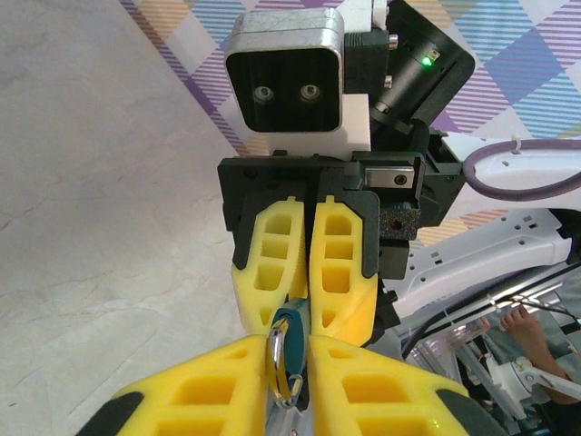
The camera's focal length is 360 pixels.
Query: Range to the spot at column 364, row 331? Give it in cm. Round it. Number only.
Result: 13
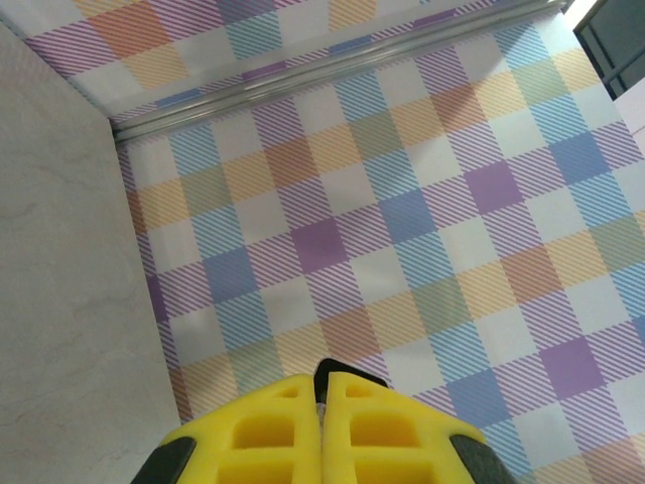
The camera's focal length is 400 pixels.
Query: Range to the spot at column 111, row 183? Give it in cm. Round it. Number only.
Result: 64
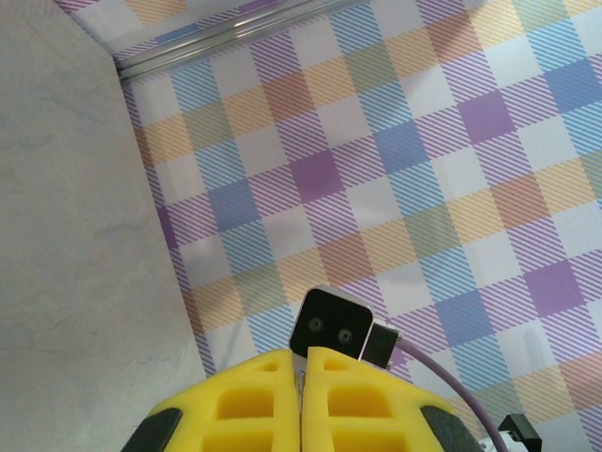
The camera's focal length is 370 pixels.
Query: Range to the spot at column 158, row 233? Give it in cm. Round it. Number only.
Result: 63
